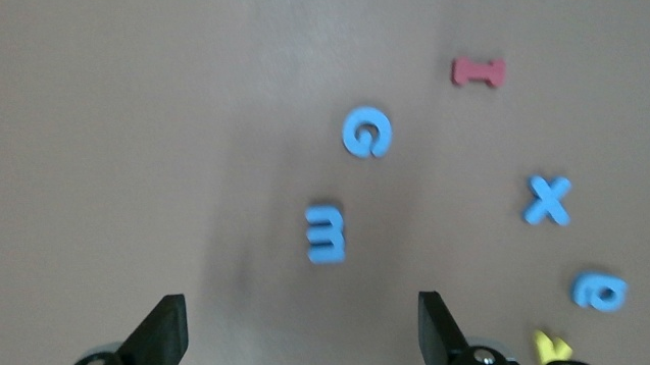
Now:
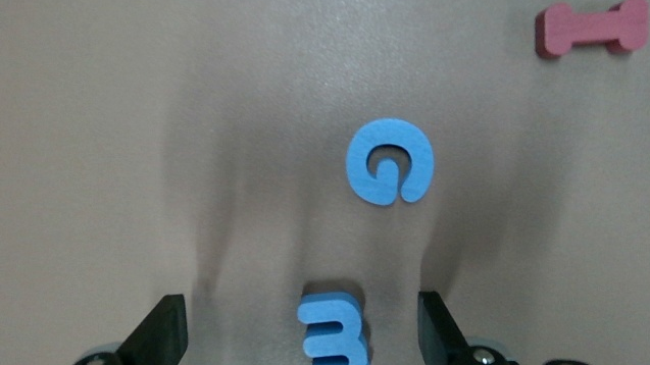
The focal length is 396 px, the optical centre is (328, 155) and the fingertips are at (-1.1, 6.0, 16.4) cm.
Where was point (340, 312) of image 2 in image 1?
[330, 216]
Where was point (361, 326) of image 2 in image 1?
[343, 226]
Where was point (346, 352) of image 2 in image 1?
[333, 240]
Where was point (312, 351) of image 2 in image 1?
[313, 238]
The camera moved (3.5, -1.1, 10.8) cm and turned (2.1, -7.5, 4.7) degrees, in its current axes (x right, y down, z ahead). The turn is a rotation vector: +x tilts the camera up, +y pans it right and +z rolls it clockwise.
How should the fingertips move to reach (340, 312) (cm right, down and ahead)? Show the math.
In image 1: (330, 216)
Lens distortion: small
With the camera's turn undone = (330, 216) rotated by (-2.1, 7.5, -4.7) degrees = (388, 229)
Disparity in y = 229 - 312 = -83 px
Pixels from centre = 229 - 155 = 74 px
Depth = (focal length · move down - pixels from centre · move ahead) / disparity = (396 · (-1.1) - 74 · 10.8) / (-83) = (-435.6 - 799.2) / (-83) = -1234.8 / (-83) = 14.9 cm
Right of the camera = (x - centre x) · depth / focal length = (340 - 328) · 14.9 / 396 = 0.5 cm
Down from the camera = (y - centre y) · depth / focal length = (312 - 155) · 14.9 / 396 = 5.9 cm
From the fingertips = (right, down, depth) - fingertips = (0.5, 5.9, 14.9) - (-1.1, 6.0, 16.4) = (1.6, -0.1, -1.5) cm
Between the fingers? yes
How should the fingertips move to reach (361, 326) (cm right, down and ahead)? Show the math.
In image 1: (343, 226)
Lens distortion: small
With the camera's turn undone = (343, 226) rotated by (-2.1, 7.5, -4.7) degrees = (402, 239)
Disparity in y = 239 - 326 = -87 px
Pixels from centre = 239 - 155 = 84 px
Depth = (focal length · move down - pixels from centre · move ahead) / disparity = (396 · (-1.1) - 84 · 10.8) / (-87) = (-435.6 - 907.2) / (-87) = -1342.8 / (-87) = 15.4 cm
Right of the camera = (x - centre x) · depth / focal length = (361 - 328) · 15.4 / 396 = 1.3 cm
Down from the camera = (y - centre y) · depth / focal length = (326 - 155) · 15.4 / 396 = 6.7 cm
From the fingertips = (right, down, depth) - fingertips = (1.3, 6.7, 15.4) - (-1.1, 6.0, 16.4) = (2.4, 0.7, -1.0) cm
Between the fingers? maybe
